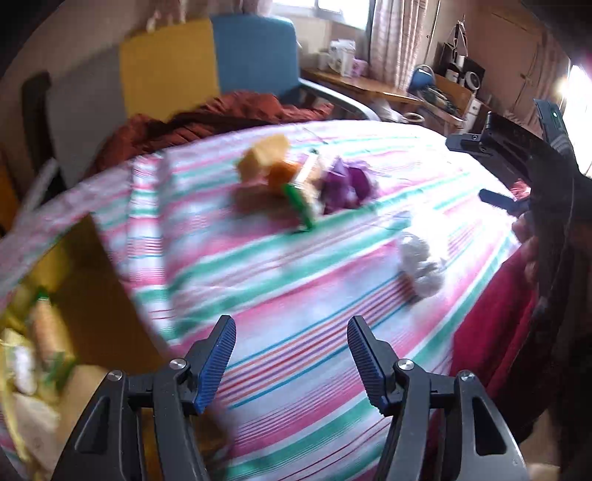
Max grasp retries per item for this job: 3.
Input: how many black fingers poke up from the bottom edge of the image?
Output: There are two black fingers at the bottom edge.
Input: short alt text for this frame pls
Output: Gripper over table with assorted items
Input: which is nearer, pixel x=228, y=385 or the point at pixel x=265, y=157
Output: pixel x=228, y=385
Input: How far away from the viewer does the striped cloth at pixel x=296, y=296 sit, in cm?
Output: 20.3
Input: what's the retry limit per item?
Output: The limit is 3 grasp retries per item.
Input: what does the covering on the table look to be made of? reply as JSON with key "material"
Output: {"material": "fabric"}
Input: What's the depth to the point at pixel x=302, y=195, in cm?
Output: 22.8
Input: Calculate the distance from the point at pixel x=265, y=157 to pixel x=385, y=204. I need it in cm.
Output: 18.0
